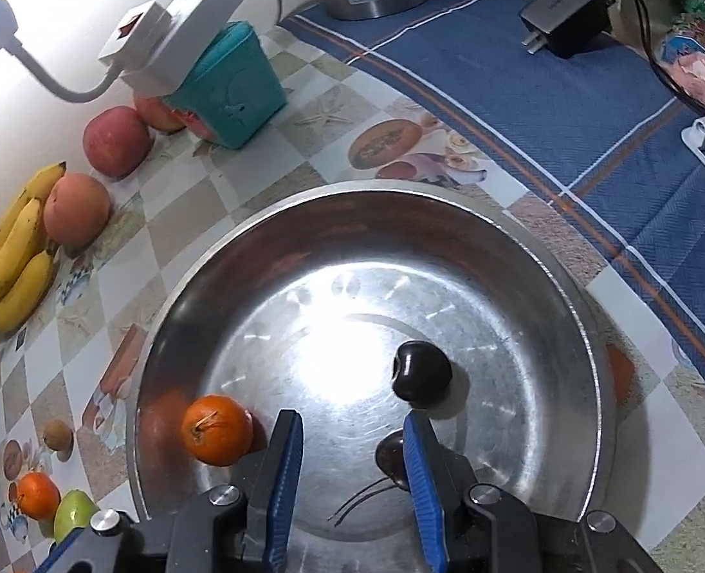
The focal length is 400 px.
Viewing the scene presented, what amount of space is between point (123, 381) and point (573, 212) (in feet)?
1.002

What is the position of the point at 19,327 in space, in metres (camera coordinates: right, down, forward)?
(-0.372, 0.036, 0.323)

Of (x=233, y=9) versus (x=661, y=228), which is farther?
(x=233, y=9)

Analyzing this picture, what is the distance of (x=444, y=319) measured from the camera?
0.618ft

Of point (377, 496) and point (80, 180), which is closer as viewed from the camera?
point (377, 496)

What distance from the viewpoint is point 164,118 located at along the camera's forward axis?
1.089 ft

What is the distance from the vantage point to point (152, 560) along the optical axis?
0.191 feet

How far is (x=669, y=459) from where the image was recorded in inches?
4.85

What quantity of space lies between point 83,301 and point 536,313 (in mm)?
343

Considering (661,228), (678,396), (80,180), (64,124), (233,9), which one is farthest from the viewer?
(64,124)

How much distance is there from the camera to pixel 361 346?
0.196m

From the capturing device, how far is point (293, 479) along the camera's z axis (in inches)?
3.60

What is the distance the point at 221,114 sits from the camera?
0.269 m

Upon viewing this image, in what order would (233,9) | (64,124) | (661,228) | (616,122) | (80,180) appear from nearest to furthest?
(661,228)
(616,122)
(233,9)
(80,180)
(64,124)

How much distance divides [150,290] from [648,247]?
0.320 metres

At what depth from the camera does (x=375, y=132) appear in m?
0.259

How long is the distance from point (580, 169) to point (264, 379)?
22.0 centimetres

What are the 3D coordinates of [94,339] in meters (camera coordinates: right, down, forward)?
(-0.207, 0.038, 0.265)

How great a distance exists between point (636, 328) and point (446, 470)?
13.6cm

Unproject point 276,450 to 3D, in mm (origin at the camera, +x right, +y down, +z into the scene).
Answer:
(-20, 42, 94)

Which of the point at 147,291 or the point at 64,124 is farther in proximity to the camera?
the point at 64,124

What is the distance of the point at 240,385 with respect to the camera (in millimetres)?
208

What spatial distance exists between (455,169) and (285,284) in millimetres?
122
